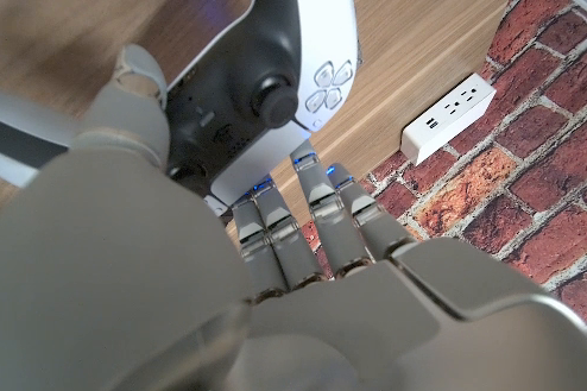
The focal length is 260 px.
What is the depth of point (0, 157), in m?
0.10
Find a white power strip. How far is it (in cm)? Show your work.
Location: (461, 106)
Edges: (435, 103), (458, 133)
Size in pixels = √((458 - 435)² + (133 - 103)²) = 38 px
True size ≈ 6.5 cm
Distance = focal length × true size / size in pixels = 260 × 6.5 / 38 = 44.5 cm
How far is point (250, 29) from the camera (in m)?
0.09
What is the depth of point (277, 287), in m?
0.10
